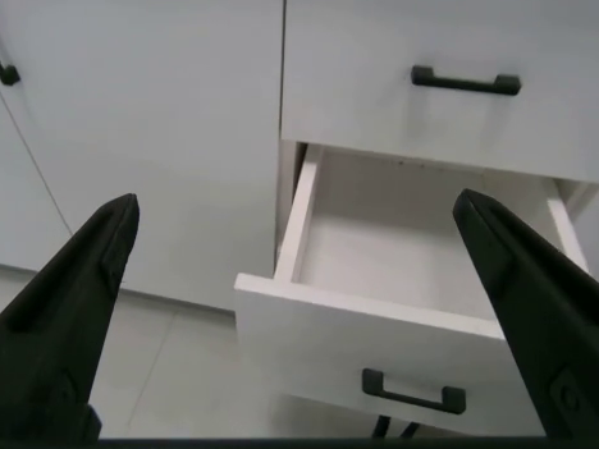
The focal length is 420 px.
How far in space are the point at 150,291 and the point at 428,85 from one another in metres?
0.64

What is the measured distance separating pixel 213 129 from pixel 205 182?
9.2 centimetres

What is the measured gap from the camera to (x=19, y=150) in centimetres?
61.3

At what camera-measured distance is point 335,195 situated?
710 mm

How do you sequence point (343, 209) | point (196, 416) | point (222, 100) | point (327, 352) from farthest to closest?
point (196, 416) > point (343, 209) > point (222, 100) > point (327, 352)

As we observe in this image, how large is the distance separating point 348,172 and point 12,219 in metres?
0.62

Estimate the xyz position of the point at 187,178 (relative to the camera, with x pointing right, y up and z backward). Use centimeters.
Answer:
(-16.2, 6.6, -59.5)

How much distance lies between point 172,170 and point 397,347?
0.39 m

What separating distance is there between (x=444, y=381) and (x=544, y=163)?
27.1cm

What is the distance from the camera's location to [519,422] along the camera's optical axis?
45.8cm

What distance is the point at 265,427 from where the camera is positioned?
786 mm

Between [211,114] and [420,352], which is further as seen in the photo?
[211,114]

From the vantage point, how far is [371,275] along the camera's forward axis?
0.61m

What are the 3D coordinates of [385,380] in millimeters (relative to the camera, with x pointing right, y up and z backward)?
(89, -163, -444)

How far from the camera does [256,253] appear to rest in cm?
68.4

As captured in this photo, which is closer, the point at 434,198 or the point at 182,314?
the point at 434,198

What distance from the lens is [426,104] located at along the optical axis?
46.5 centimetres

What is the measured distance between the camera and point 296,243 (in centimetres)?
46.0

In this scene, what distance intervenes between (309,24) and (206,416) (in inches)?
27.72

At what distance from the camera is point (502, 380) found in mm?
404

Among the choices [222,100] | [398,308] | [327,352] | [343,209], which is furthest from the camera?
[343,209]

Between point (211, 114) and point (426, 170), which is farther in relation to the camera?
point (426, 170)

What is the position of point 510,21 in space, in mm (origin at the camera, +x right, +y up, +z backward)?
(190, 185, -398)
